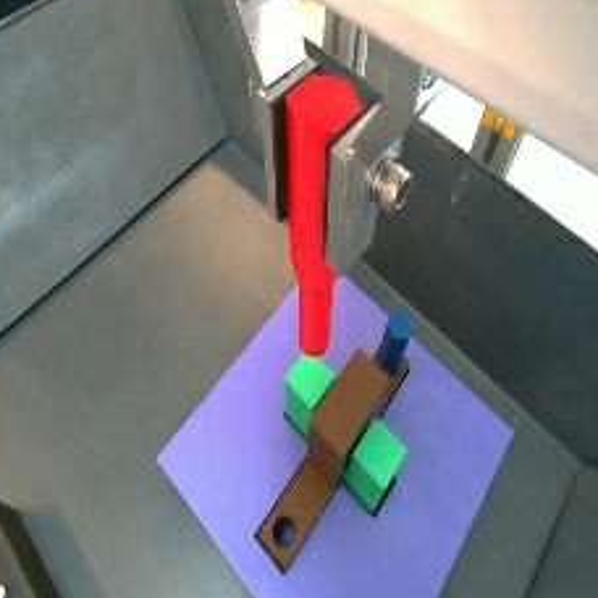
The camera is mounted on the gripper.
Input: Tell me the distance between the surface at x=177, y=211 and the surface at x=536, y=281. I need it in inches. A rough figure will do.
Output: Best guess: 17 in.
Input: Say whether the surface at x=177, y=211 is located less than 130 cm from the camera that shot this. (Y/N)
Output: Y
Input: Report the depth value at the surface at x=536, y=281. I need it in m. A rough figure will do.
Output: Its depth is about 0.36 m.
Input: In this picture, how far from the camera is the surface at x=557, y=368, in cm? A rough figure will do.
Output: Roughly 39 cm.
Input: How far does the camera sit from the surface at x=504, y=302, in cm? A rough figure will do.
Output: 40 cm or so.
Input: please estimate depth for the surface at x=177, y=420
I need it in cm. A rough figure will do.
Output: Its depth is about 43 cm.
